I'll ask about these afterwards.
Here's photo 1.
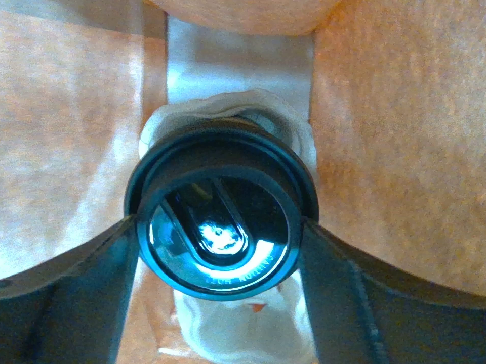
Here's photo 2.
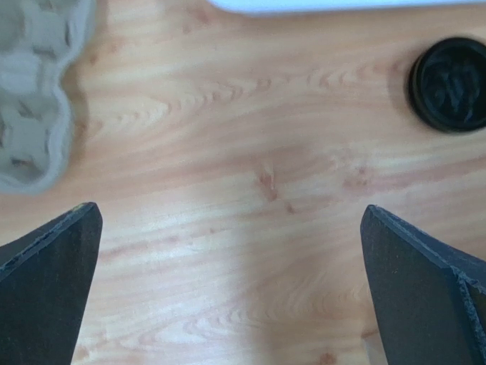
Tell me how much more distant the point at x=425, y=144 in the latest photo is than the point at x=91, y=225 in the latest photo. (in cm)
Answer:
About 31.8 cm
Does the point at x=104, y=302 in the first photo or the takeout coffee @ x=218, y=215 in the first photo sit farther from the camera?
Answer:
The takeout coffee @ x=218, y=215 in the first photo
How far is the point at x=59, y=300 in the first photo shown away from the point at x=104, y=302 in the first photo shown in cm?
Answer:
About 3.0 cm
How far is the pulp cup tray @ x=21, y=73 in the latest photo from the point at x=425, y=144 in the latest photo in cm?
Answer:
About 38.2 cm
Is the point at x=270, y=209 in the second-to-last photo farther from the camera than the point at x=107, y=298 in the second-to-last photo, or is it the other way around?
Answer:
The point at x=270, y=209 in the second-to-last photo
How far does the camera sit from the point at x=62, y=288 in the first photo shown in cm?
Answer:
About 7.3 cm
